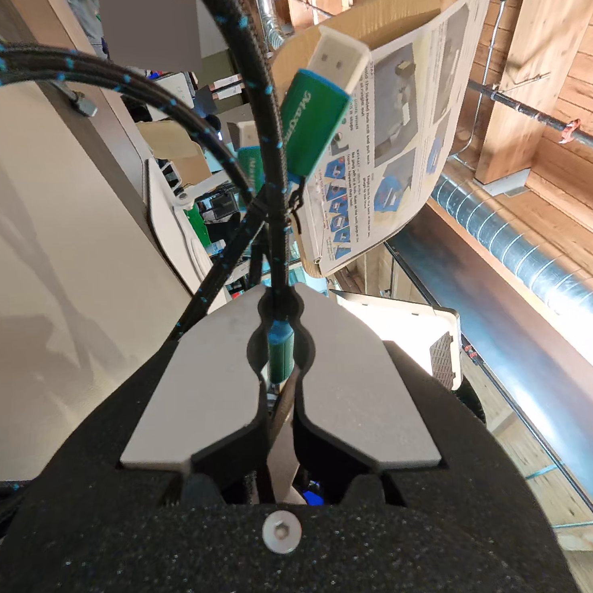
Prompt: Find the depth of the green plug near (281, 356). In cm, please.
Response: Roughly 13.7cm

Prompt: The surface at (356, 445) to the green plug near (281, 356), how far (cm)?
Response: Roughly 7.4cm

Prompt: What's the length of the vector from the surface at (374, 140) to the surface at (565, 233) (cm)?
Response: Roughly 274.9cm

Prompt: Find the real distance, not the image one, between the surface at (430, 382) and the surface at (208, 447). In cm, please.
Response: Roughly 5.5cm

Prompt: Looking at this photo, what's the depth of the surface at (565, 233) (cm)?
Response: Roughly 246.1cm

